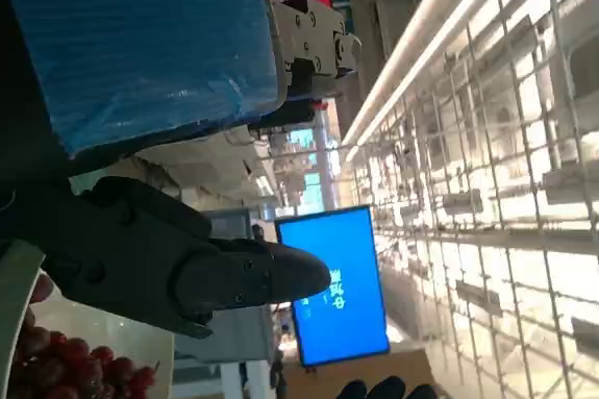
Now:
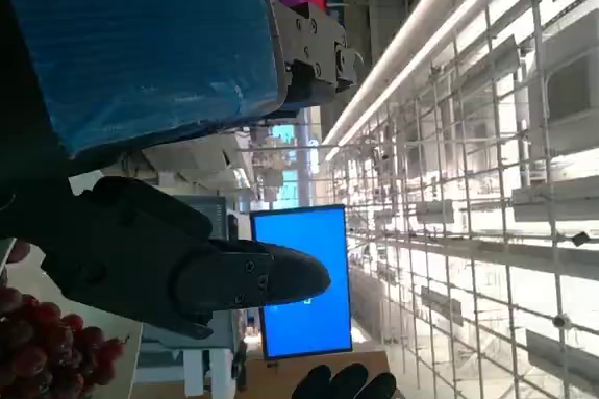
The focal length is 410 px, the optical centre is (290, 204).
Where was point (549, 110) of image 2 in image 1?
[574, 88]
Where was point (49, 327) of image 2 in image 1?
[79, 363]
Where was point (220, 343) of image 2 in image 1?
[255, 354]
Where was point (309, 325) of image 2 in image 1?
[344, 329]
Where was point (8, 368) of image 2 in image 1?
out of view
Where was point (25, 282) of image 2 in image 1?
[54, 318]
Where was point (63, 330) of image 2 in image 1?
[92, 365]
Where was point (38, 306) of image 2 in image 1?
[66, 343]
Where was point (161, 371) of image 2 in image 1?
[199, 385]
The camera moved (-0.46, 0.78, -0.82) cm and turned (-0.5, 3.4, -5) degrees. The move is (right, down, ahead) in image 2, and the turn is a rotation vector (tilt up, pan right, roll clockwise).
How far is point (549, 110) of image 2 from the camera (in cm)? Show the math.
Same point in image 1: (574, 88)
Lens distortion: small
Corrected for the turn = (574, 88) rotated by (0.5, -3.4, 5) degrees = (549, 112)
Parallax in y = 112 - 110 = 2 px, too small to triangulate
Depth by eye ≈ 321.5 cm
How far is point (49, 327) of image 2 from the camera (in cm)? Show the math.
Same point in image 1: (79, 363)
Lens distortion: small
Corrected for the turn = (79, 363) rotated by (0.5, -3.4, 5) degrees = (34, 344)
Parallax in y = 344 - 327 = 17 px
Pixels from centre = 344 - 204 = 140 px
Depth = (focal length × move down - pixels from centre × move ahead) / parallax = (410 × 0.78 - 140 × (-0.82)) / 17 = (319.8 - (-114.8)) / 17 = 434.6 / 17 = 25.6 cm
